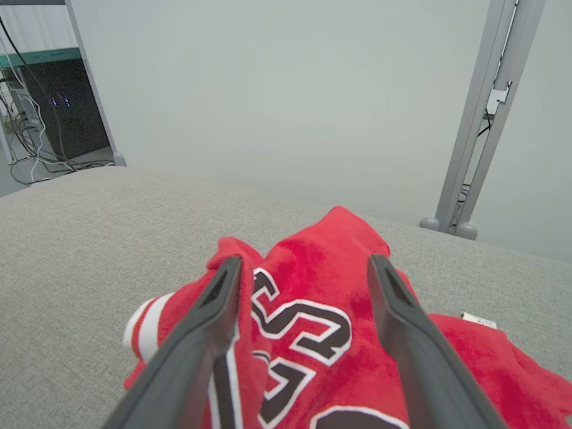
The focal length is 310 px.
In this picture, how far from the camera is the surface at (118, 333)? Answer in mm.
222mm.
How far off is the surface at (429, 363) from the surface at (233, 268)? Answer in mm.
60mm.
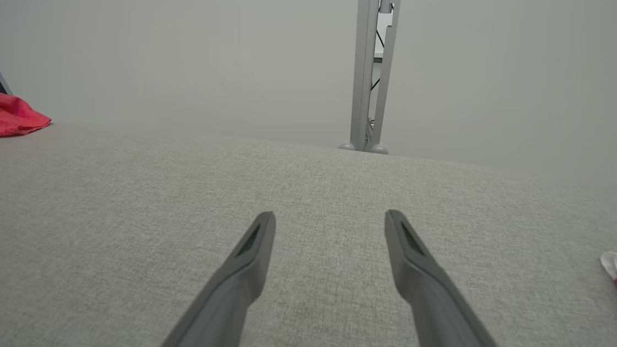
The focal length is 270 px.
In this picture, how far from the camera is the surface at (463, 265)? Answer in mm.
161mm.
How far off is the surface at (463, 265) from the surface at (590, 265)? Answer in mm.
88mm.
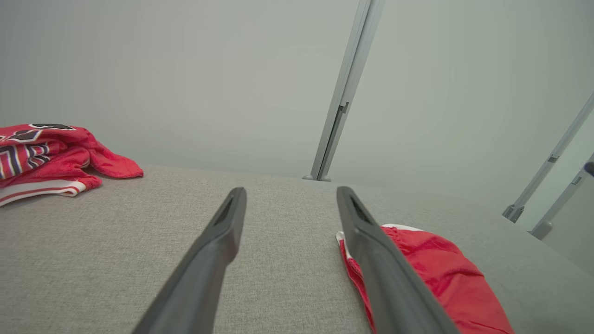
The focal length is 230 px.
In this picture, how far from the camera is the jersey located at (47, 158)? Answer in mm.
255mm.
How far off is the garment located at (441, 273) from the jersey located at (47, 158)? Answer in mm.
457mm.
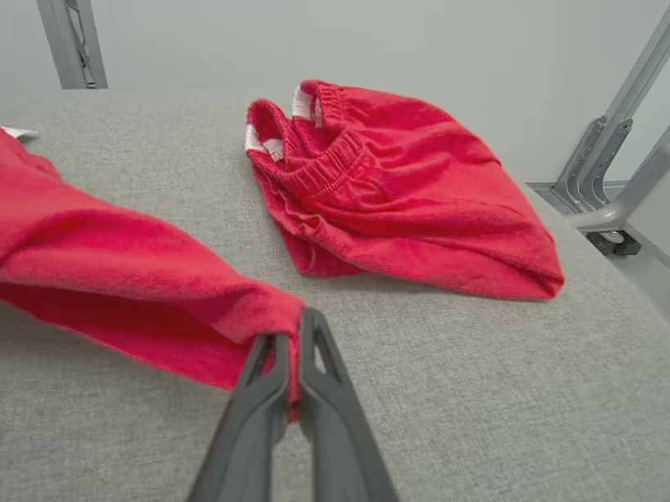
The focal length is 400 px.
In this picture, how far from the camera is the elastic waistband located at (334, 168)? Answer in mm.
194mm.
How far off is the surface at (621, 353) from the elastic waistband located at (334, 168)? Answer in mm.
160mm.
